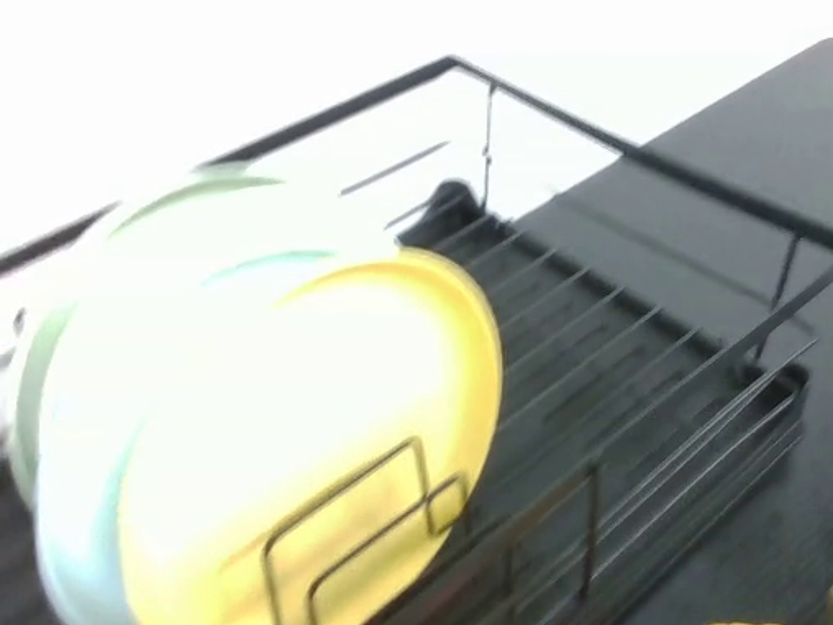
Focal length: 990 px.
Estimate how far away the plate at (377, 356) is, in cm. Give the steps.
Physical size ≈ 19.8 cm
Opposite edges: (136, 619), (489, 308)
Size in pixels = sqrt((489 - 136)^2 + (619 - 308)^2) = 470 px
Distance from the camera = focal length * physical size / size in pixels = 990 * 19.8 / 470 = 41.7 cm
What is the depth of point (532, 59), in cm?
76.1
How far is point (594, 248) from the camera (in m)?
0.800
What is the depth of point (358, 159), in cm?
69.9
